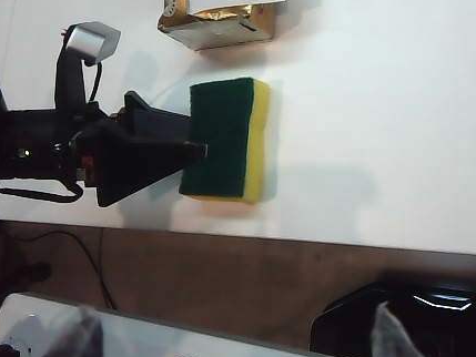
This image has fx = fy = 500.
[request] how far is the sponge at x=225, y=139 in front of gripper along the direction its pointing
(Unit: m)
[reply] 0.29
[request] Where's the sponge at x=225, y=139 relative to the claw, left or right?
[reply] left
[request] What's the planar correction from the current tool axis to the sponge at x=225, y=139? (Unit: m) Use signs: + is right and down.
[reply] (-0.05, 0.16)
